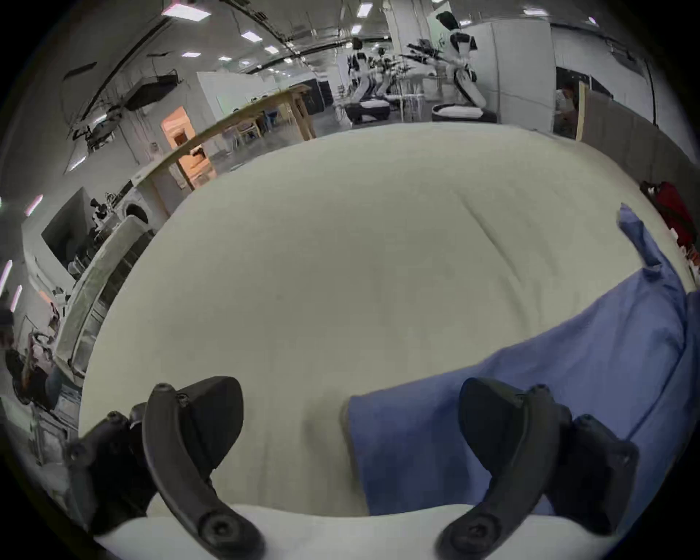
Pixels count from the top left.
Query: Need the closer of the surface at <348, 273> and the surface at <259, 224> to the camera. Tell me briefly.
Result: The surface at <348, 273>, by the look of it.
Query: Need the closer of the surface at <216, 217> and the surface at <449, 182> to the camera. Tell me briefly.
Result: The surface at <449, 182>, by the look of it.
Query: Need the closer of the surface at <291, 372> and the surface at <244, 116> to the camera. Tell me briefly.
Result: The surface at <291, 372>, by the look of it.
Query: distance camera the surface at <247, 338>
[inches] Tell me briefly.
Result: I'd say 7.1 in.
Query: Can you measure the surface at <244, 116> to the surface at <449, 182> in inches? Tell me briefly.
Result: roughly 60.8 in
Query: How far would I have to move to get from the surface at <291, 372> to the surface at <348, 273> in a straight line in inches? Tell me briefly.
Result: Roughly 4.2 in in a straight line.
